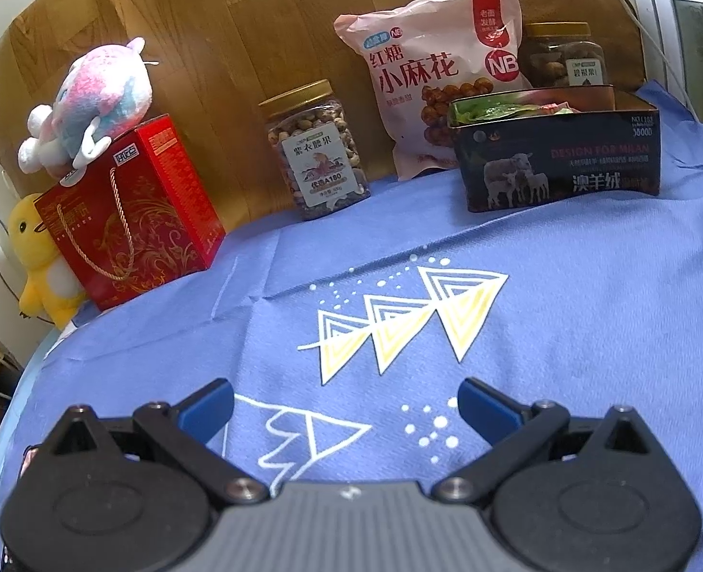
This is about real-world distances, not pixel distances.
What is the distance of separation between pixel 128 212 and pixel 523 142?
414 mm

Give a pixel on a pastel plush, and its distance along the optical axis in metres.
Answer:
(91, 102), 0.265 metres

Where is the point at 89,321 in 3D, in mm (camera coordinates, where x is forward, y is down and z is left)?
(388, 45, 357)

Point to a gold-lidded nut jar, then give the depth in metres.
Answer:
[318,152], 0.376 metres

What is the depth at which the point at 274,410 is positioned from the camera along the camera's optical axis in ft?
0.648

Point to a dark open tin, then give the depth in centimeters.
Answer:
[558,161], 25.3 centimeters

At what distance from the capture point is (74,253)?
367 mm

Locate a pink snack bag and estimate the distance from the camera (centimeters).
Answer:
[433, 79], 35.2 centimeters

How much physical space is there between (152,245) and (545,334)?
41.0 centimetres

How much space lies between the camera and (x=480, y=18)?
323mm

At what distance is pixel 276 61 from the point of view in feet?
1.280

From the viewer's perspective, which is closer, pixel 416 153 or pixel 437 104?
pixel 437 104

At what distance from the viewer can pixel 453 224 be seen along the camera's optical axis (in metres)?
0.303

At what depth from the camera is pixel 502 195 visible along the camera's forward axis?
290 millimetres

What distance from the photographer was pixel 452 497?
5.5 cm

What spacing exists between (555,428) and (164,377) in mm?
276

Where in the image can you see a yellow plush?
(39, 256)

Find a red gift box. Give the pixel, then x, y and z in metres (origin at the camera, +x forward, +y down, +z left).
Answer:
[136,213], at (0.356, -0.086, 0.250)

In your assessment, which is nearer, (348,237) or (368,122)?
(348,237)

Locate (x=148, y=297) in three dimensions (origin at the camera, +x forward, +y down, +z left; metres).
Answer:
(0.383, 0.012, 0.245)

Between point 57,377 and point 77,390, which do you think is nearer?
point 77,390

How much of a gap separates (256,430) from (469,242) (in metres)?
0.201

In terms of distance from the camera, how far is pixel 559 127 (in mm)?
235
